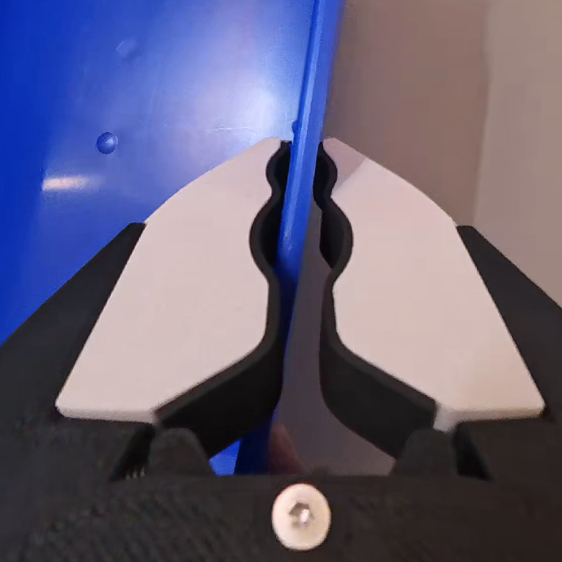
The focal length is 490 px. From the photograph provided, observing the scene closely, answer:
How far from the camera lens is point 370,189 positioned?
10.3 centimetres

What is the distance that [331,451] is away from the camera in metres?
0.234

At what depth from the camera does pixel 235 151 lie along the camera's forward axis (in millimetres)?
199

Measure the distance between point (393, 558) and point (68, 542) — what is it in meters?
0.031

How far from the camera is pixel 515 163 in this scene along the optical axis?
22.0cm

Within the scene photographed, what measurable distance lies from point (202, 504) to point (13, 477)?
0.078ft

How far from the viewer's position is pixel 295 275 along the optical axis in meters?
0.108

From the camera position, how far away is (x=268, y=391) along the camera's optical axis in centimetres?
8.1

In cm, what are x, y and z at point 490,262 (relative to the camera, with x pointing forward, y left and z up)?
(8.7, -3.7, 0.4)

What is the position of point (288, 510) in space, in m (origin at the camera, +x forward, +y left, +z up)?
(0.058, -0.001, -0.023)

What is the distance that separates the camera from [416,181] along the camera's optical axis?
8.92 inches

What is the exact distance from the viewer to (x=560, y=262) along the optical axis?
21.8 cm

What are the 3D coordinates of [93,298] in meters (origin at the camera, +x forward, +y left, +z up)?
(0.083, 0.030, -0.001)

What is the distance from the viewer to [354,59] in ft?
0.750
